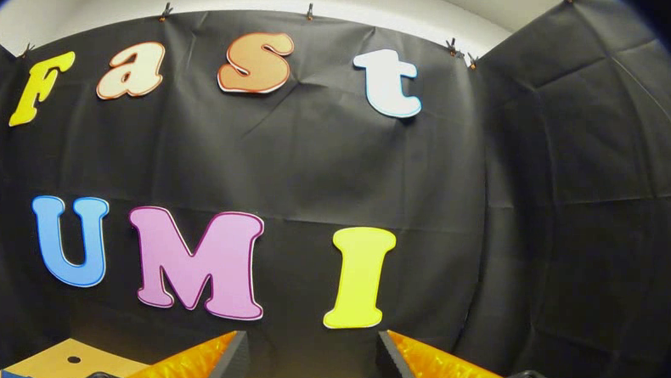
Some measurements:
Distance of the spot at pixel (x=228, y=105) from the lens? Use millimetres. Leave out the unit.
681
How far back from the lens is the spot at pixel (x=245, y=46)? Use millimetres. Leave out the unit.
729
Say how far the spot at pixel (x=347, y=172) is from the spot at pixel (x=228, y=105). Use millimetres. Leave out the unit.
389
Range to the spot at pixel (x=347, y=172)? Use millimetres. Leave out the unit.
717
